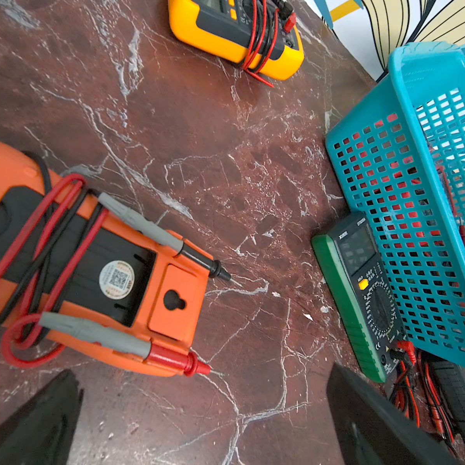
Compute the real length of the green-edged multimeter near 348,257. Use centimeters. Number only. Answer: 16.7
